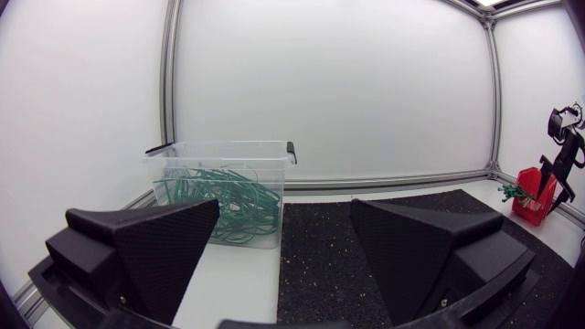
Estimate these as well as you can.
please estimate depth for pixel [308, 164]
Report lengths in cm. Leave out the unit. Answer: 63.7
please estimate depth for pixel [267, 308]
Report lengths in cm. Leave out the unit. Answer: 21.0
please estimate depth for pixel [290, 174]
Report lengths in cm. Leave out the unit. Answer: 64.4
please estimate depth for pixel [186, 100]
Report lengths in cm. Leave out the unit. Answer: 61.0
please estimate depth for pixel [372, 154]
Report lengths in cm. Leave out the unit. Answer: 62.6
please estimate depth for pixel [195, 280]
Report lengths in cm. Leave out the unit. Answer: 25.0
